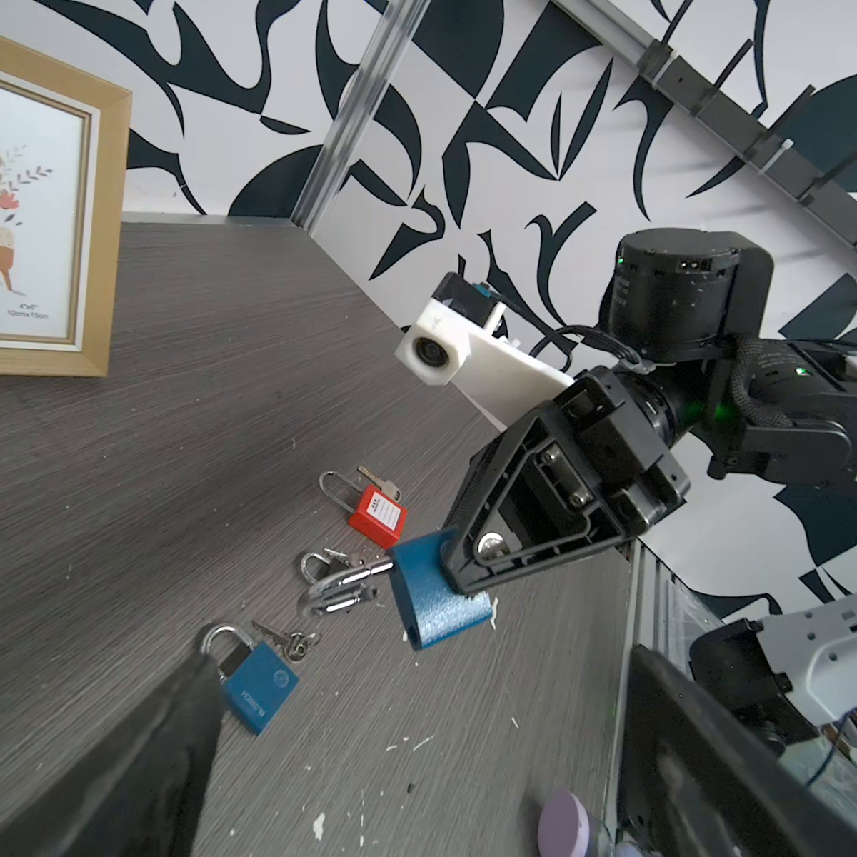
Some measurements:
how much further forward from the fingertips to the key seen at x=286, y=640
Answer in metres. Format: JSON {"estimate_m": 0.17}
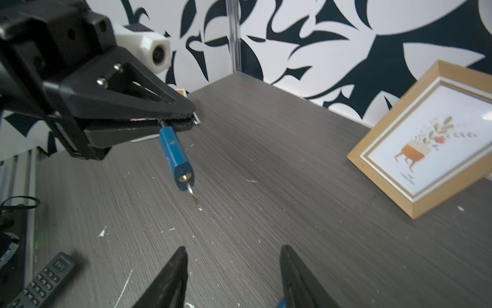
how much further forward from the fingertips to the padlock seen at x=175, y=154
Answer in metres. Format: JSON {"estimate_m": 0.04}
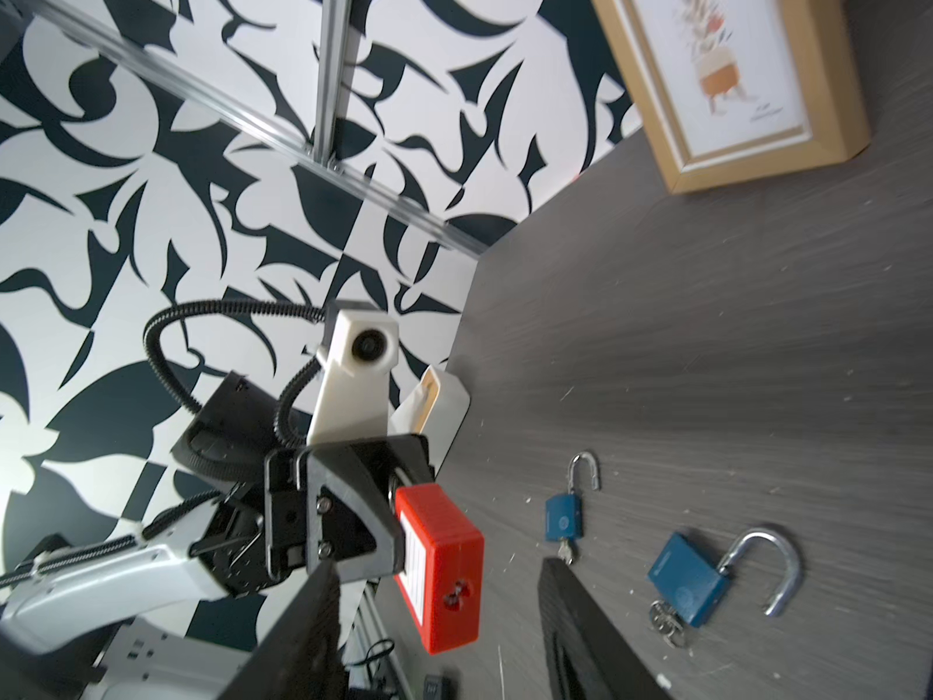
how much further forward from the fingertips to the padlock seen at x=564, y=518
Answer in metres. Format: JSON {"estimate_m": 0.19}
